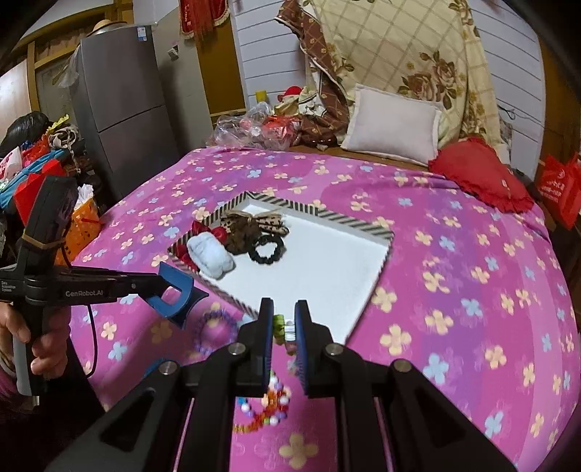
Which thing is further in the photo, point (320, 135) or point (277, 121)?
point (277, 121)

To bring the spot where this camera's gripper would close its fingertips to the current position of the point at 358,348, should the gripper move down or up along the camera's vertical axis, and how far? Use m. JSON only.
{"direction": "down", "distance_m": 0.083}

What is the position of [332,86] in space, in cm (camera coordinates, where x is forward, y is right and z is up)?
(78.3, 23.3, 72.4)

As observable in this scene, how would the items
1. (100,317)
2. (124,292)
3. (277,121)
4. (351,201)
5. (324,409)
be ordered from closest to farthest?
(124,292), (324,409), (100,317), (351,201), (277,121)

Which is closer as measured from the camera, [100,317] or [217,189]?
[100,317]

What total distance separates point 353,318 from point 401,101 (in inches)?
38.29

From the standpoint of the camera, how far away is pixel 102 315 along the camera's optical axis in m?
0.309

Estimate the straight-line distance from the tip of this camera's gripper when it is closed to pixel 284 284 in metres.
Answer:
0.197

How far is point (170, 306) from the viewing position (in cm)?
18.3

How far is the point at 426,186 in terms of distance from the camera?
1.599ft

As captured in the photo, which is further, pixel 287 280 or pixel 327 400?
pixel 287 280

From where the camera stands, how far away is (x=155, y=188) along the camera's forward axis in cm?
72.1

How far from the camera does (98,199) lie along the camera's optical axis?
1.064m

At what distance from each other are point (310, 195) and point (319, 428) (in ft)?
1.461

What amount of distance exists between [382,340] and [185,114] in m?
1.968

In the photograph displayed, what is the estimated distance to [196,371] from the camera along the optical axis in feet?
0.223

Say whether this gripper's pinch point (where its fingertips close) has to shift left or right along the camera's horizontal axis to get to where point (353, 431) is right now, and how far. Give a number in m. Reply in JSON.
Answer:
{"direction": "right", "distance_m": 0.018}

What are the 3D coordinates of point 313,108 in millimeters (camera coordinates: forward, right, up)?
(875, 155, 653)

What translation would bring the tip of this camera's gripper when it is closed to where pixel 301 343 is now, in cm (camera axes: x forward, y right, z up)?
(-4.3, 0.8, -0.3)

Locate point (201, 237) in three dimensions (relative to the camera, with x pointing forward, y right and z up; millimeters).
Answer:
(362, -134, 19)

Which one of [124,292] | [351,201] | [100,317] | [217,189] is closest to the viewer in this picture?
[124,292]

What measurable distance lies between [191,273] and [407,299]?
33.1cm

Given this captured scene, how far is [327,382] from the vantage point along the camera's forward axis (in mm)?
66

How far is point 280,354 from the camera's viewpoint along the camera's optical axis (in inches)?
9.73

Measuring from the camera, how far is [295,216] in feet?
1.456

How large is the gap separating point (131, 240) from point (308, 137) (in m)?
0.798

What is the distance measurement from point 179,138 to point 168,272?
1.913m
